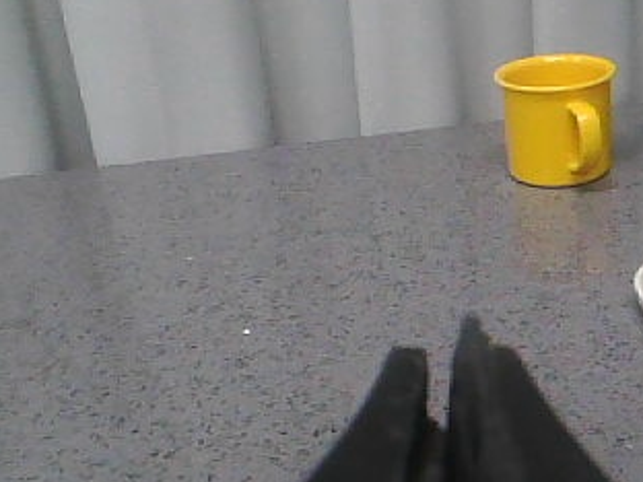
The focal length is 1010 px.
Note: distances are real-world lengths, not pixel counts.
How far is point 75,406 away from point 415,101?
379 millimetres

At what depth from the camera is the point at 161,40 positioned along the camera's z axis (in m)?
0.745

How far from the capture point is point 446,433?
0.389 ft

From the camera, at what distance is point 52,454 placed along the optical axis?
17.53 inches

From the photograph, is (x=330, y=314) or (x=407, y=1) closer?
(x=330, y=314)

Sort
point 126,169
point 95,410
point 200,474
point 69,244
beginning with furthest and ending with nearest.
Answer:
point 126,169 > point 69,244 > point 95,410 > point 200,474

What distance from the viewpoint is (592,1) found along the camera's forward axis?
28.53 inches

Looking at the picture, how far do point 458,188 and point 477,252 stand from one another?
0.101 metres

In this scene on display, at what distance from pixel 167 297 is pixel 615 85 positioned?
15.43 inches

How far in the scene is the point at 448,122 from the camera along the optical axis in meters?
0.767

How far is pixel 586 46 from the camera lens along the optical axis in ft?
2.420

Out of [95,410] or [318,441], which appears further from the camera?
[95,410]

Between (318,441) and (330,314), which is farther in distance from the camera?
(330,314)

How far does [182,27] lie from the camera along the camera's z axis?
2.425ft

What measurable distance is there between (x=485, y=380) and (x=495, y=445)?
15mm

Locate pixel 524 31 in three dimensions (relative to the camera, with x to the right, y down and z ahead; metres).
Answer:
(0.153, -0.159, 0.749)

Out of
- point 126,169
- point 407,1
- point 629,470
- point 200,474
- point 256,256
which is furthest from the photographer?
point 126,169

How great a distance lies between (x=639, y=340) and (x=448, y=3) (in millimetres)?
364

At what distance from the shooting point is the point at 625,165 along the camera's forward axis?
0.647 metres

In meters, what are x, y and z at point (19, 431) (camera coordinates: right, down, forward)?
(-0.129, 0.082, 0.466)

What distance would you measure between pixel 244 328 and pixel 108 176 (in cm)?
28.8

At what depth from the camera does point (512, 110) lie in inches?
24.58

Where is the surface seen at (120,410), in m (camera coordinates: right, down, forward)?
(-0.087, 0.074, 0.467)
